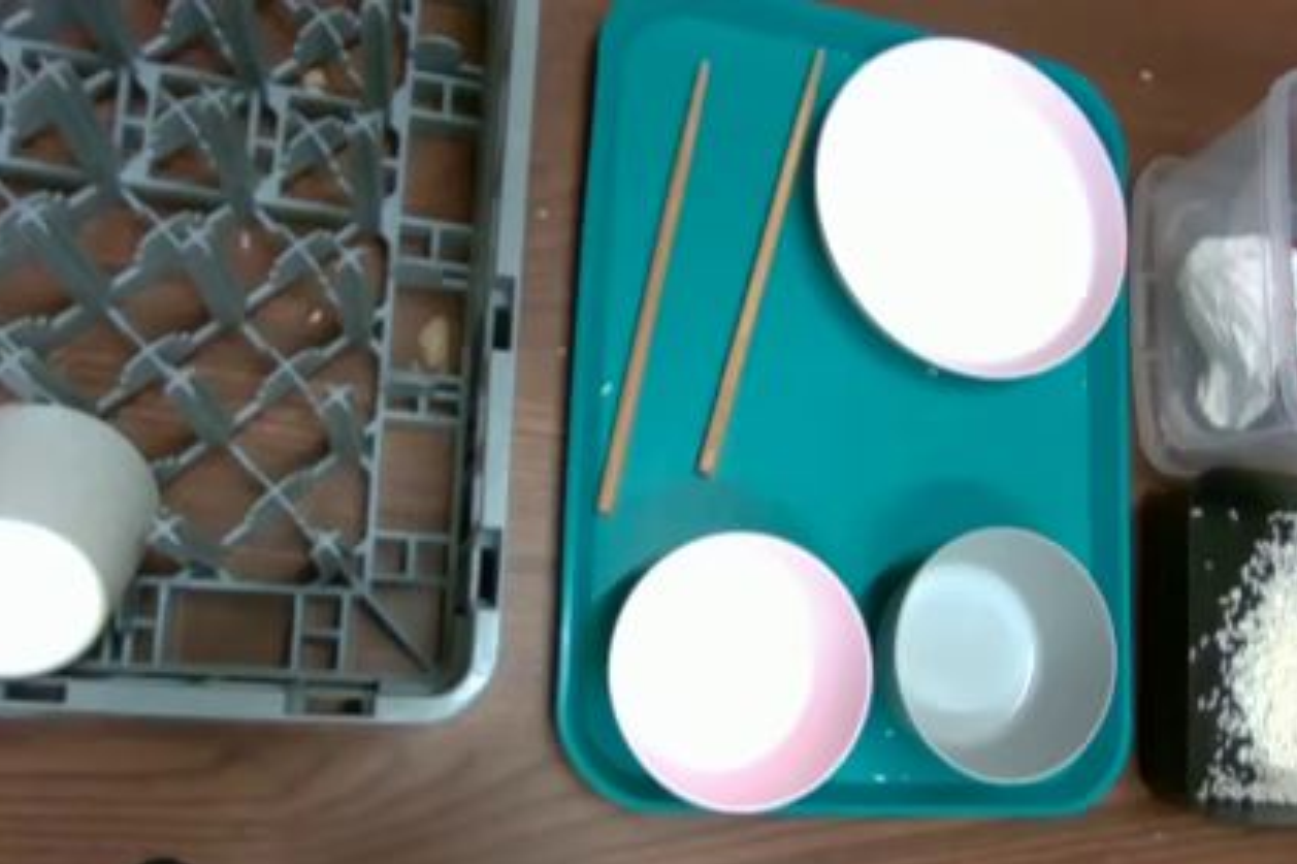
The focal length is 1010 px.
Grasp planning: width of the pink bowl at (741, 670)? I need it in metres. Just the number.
0.120
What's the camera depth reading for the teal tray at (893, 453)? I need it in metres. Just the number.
0.520
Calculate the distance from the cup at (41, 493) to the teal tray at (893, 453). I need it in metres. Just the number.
0.372
